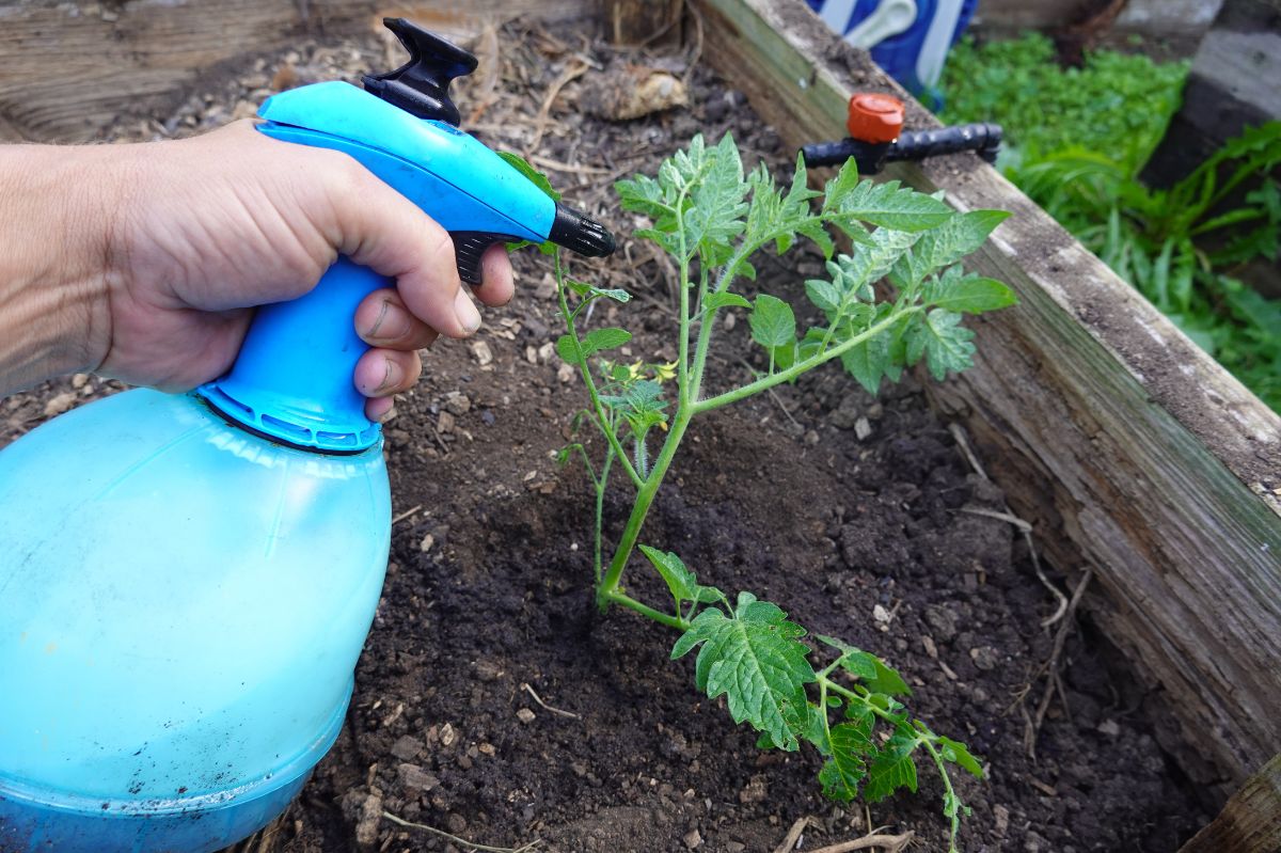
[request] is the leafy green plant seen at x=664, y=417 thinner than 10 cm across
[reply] No.
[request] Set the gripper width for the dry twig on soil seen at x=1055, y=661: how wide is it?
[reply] 0.5 cm.
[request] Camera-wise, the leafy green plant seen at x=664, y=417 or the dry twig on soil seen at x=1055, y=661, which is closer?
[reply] The leafy green plant.
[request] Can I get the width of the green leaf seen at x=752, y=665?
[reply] 6.9 cm.
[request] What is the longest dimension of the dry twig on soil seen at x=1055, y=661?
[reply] 11.0 cm.
